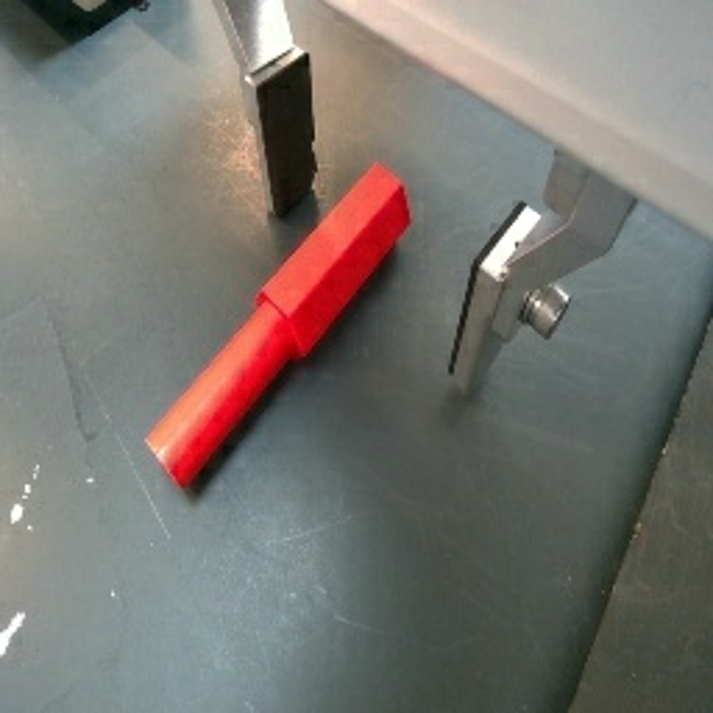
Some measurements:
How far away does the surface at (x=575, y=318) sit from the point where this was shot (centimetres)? 15
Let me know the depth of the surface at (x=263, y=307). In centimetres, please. 13
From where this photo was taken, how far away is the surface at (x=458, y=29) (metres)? 0.07
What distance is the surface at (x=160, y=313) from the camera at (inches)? 6
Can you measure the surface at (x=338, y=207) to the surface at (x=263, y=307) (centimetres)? 4
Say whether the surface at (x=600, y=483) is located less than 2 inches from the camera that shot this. no
